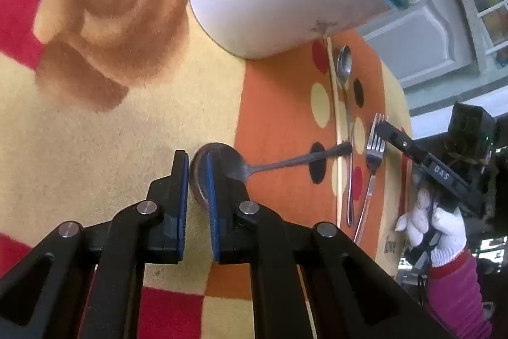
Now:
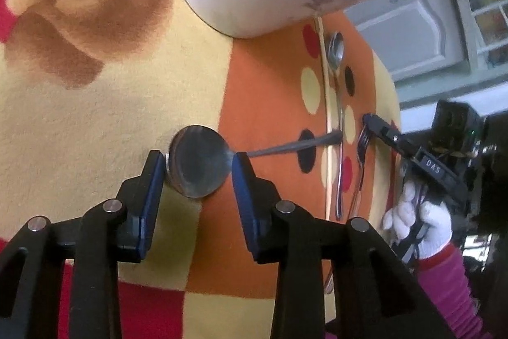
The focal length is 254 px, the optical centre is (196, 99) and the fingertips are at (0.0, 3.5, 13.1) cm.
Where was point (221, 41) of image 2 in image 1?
[235, 63]
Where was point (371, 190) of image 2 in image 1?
[382, 198]
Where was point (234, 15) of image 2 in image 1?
[246, 38]
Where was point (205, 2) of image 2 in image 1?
[218, 27]
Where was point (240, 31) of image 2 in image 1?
[252, 53]
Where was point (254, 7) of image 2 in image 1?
[264, 31]
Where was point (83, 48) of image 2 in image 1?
[109, 74]
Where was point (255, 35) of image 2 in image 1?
[266, 56]
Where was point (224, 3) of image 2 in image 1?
[236, 28]
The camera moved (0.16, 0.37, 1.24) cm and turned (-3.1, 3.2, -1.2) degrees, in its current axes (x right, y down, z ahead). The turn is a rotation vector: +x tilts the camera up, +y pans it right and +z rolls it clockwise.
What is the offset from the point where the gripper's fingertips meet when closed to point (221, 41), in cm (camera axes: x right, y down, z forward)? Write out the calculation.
Match in image 1: (235, 63)
Lens distortion: small
Corrected for the turn = (235, 63) rotated by (3.1, -3.2, 1.2) degrees = (222, 50)
Shift in y = 50 - 41 = 9 px, too small to triangulate
Depth by eye ≈ 16.3 cm
Right of the camera = (x - centre x) × depth / focal length = (221 - 196) × 16.3 / 254 = 1.6 cm
Down from the camera = (y - centre y) × depth / focal length = (41 - 99) × 16.3 / 254 = -3.7 cm
From the fingertips = (right, down, depth) - fingertips = (1.6, -3.7, 16.3) - (0.0, 3.5, 13.1) = (1.6, -7.2, 3.2) cm
Would closing now pinch that exact spot? no
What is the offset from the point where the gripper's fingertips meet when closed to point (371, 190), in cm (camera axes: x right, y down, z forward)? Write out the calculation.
Match in image 1: (382, 198)
Lens distortion: too large to triangulate
Depth by eye ≈ 24.9 cm
Right of the camera ≈ 22.1 cm
Down from the camera ≈ 11.5 cm
From the fingertips = (right, down, depth) - fingertips = (22.1, 11.5, 24.9) - (0.0, 3.5, 13.1) = (22.1, 8.0, 11.8) cm
Would closing now pinch that exact spot? no
